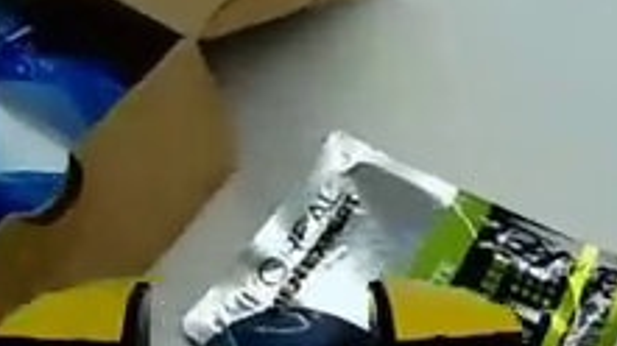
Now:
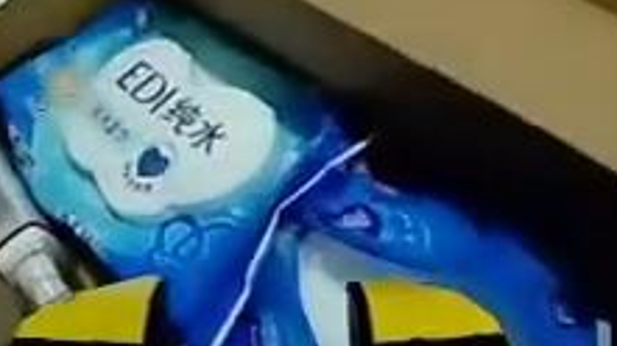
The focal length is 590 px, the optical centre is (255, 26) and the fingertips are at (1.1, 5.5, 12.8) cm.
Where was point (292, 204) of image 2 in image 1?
out of view
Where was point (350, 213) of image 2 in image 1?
[15, 68]
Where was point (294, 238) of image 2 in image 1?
out of view
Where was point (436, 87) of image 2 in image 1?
out of view
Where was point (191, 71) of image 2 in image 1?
out of view
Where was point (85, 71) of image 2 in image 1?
out of view
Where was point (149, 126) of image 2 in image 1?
out of view
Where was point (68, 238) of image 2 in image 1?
out of view
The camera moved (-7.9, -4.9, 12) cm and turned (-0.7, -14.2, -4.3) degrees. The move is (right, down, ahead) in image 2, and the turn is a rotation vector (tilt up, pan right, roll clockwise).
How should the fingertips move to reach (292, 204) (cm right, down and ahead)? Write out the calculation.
Match in image 1: out of view, so can't triangulate
Depth by eye ≈ 18.4 cm
Right of the camera ≈ 1.2 cm
Down from the camera ≈ 5.8 cm
From the fingertips = (right, down, depth) - fingertips = (1.2, 5.8, 18.4) - (1.1, 5.5, 12.8) = (0.1, 0.3, 5.6) cm
Would the fingertips close on that exact spot? no
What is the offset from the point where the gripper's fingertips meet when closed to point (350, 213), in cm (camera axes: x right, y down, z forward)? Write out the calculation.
Match in image 1: (15, 68)
Lens distortion: too large to triangulate
Depth by eye ≈ 17.7 cm
Right of the camera ≈ 3.0 cm
Down from the camera ≈ 5.9 cm
From the fingertips = (right, down, depth) - fingertips = (3.0, 5.9, 17.7) - (1.1, 5.5, 12.8) = (1.9, 0.4, 4.9) cm
Would the fingertips close on that exact spot? no
